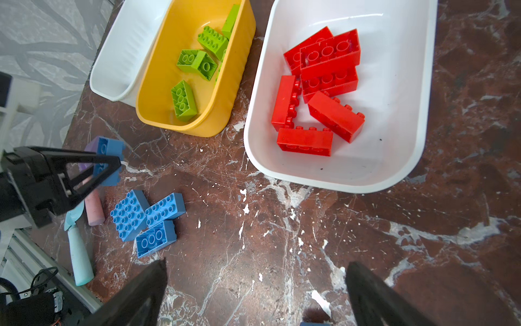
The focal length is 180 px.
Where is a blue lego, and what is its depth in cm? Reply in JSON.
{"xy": [158, 237], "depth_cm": 29.0}
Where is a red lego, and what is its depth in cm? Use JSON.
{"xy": [337, 117], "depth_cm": 20.7}
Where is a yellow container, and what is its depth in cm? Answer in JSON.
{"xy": [188, 15], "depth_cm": 34.9}
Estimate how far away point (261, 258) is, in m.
0.240
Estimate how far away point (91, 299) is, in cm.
34.3
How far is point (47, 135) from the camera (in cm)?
54.2
